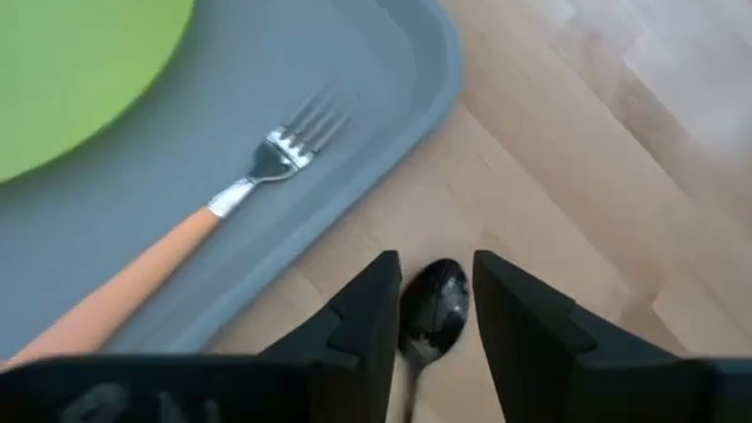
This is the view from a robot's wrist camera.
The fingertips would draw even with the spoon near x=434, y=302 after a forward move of 0.08 metres.
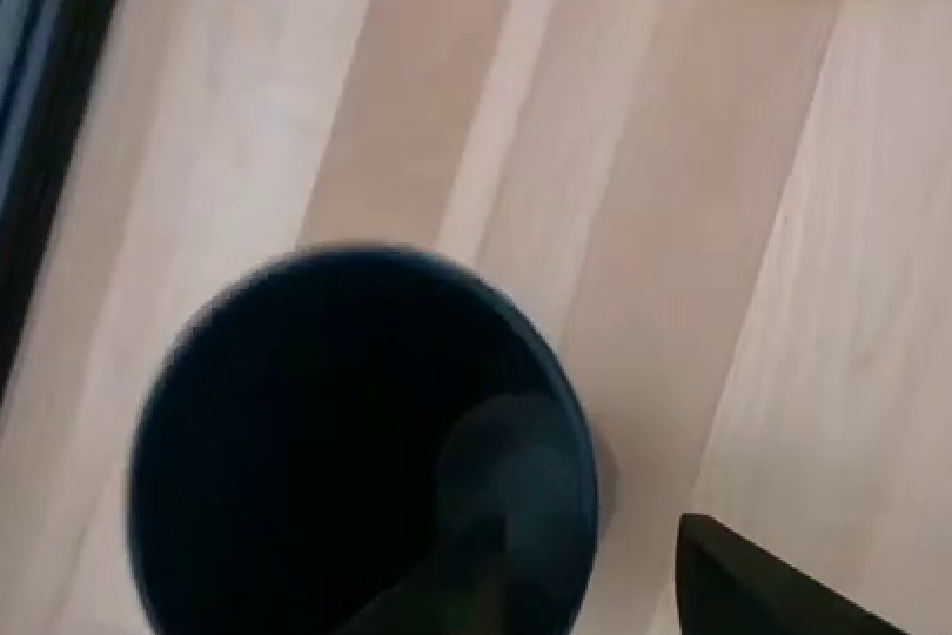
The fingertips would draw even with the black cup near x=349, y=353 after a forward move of 0.05 metres.
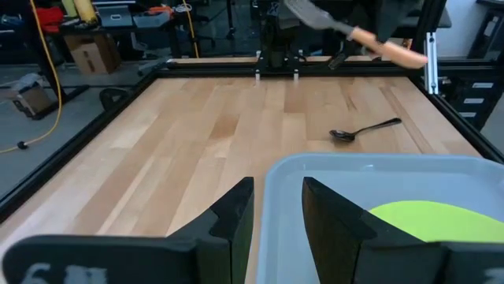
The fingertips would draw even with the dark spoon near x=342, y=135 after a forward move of 0.35 metres.
